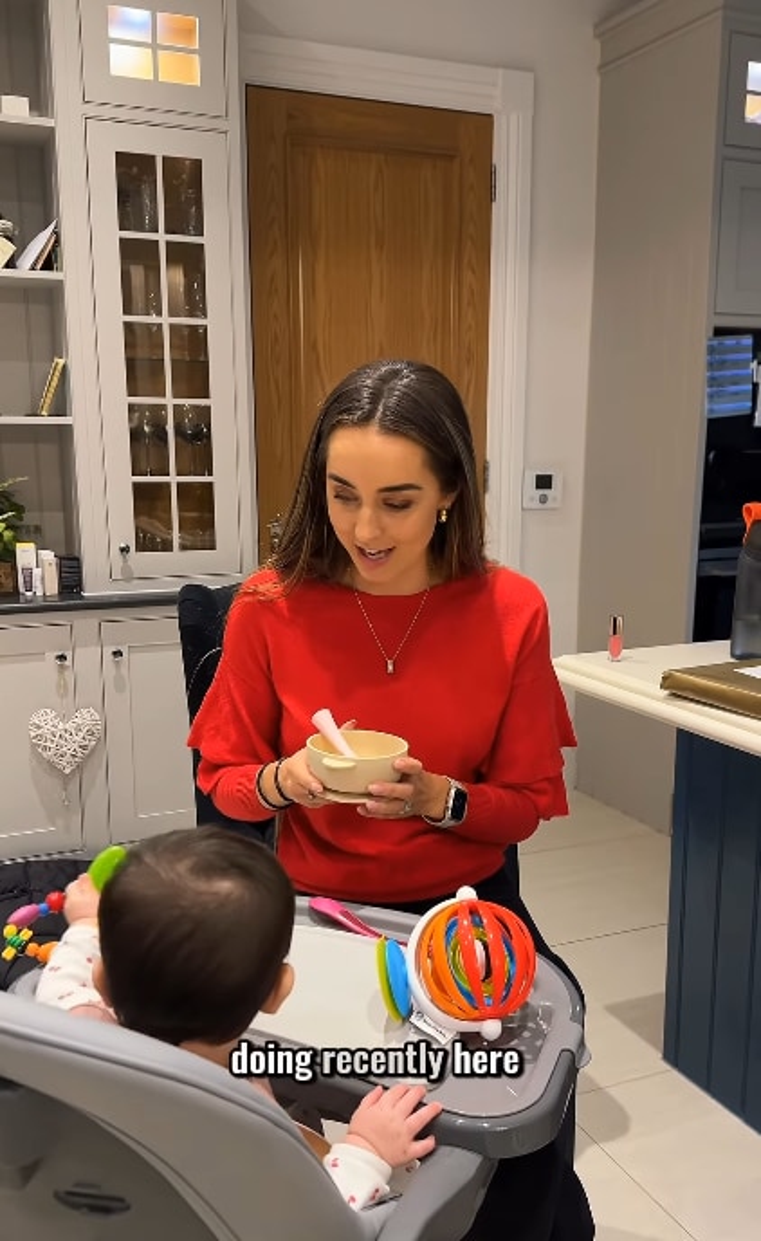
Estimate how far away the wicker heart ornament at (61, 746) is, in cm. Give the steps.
Edges: (28, 734), (102, 734)
Actual span ~ 20.3 cm
Apparent span = 102 - 28 = 74 px
Focal length ~ 1010 px
Depth = focal length * actual span / apparent span = 1010 * 20.3 / 74 = 277.1 cm
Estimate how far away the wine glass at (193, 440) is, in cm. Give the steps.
Edges: (191, 404), (194, 476)
Actual span ~ 20.4 cm
Apparent span = sqrt((194 - 191)**2 + (476 - 404)**2) = 72 px
Depth = focal length * actual span / apparent span = 1010 * 20.4 / 72 = 286.2 cm
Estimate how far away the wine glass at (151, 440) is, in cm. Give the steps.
Edges: (147, 404), (150, 476)
Actual span ~ 20.2 cm
Apparent span = sqrt((150 - 147)**2 + (476 - 404)**2) = 72 px
Depth = focal length * actual span / apparent span = 1010 * 20.2 / 72 = 283.4 cm
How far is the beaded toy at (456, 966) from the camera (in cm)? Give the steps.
Edges: (375, 963), (537, 963)
Actual span ~ 15.1 cm
Apparent span = 537 - 375 = 162 px
Depth = focal length * actual span / apparent span = 1010 * 15.1 / 162 = 94.1 cm
